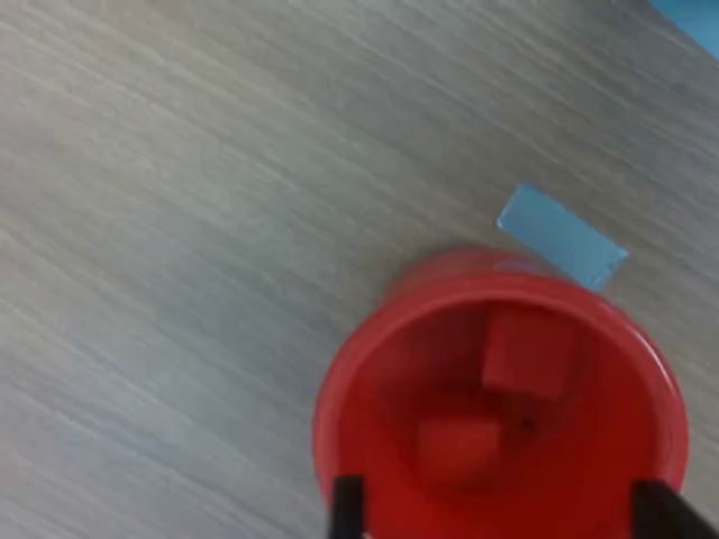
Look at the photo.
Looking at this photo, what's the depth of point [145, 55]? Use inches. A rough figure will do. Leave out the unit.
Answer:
9
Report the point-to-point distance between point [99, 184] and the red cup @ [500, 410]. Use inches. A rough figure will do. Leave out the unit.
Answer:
6
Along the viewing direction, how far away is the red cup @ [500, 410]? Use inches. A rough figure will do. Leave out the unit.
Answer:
10
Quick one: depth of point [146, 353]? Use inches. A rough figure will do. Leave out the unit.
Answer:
10
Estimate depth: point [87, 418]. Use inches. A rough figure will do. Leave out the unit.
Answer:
11
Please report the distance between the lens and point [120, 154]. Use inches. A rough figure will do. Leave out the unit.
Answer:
10
